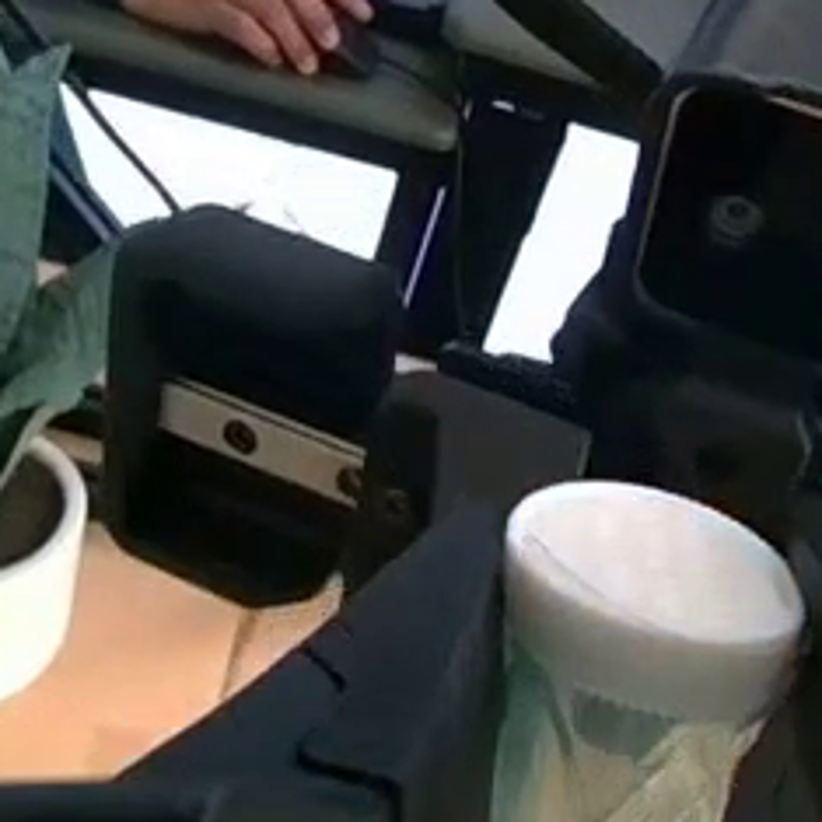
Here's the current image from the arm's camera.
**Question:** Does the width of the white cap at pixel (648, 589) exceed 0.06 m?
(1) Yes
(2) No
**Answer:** 2

